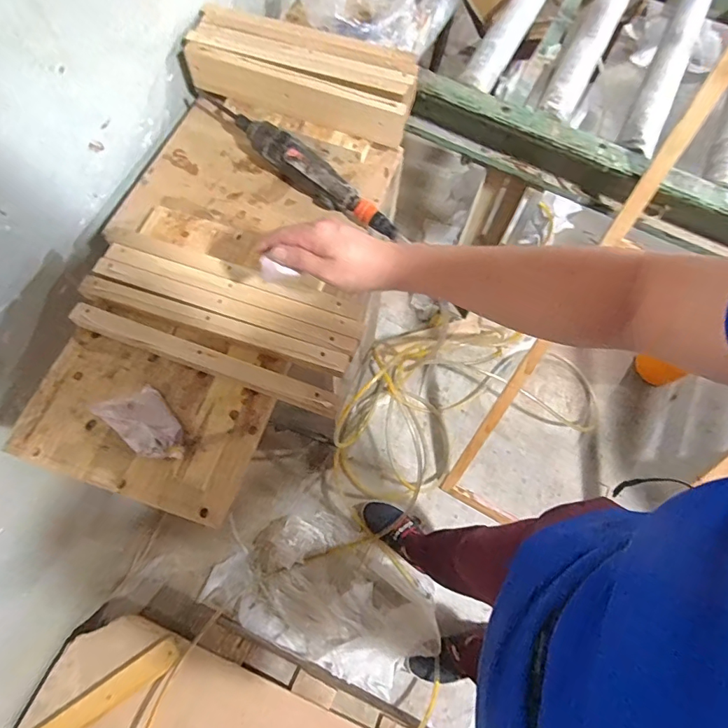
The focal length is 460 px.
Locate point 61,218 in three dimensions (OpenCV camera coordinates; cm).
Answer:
(-37.7, -18.2, 57.2)

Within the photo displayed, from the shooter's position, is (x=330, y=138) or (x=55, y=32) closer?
(x=55, y=32)

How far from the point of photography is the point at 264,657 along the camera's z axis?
1.013m

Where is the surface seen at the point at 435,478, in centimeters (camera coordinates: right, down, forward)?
(19.7, 31.8, 127.5)

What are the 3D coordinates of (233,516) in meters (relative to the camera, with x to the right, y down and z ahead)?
(-0.342, 0.398, 1.202)

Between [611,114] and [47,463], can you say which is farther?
[611,114]

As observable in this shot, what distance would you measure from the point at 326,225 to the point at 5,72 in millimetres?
361

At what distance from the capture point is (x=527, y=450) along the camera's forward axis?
1.322 m

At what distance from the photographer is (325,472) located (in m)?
1.264

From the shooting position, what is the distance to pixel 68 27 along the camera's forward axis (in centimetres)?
48.2

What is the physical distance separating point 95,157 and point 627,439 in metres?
1.425

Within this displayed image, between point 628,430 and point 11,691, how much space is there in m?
1.604

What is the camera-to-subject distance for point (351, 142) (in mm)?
636

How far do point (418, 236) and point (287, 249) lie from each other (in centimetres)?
119.5

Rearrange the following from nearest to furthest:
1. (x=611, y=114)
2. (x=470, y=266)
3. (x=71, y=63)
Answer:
(x=470, y=266) < (x=71, y=63) < (x=611, y=114)

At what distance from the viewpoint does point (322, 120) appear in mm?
641

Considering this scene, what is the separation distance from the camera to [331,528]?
47.34 inches

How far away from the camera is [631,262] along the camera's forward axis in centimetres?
33.9

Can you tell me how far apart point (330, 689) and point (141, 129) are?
1111mm

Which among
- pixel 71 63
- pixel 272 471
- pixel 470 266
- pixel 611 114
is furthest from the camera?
pixel 611 114

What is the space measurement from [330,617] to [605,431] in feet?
3.025

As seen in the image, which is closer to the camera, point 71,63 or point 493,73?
point 71,63

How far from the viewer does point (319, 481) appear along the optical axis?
1250mm
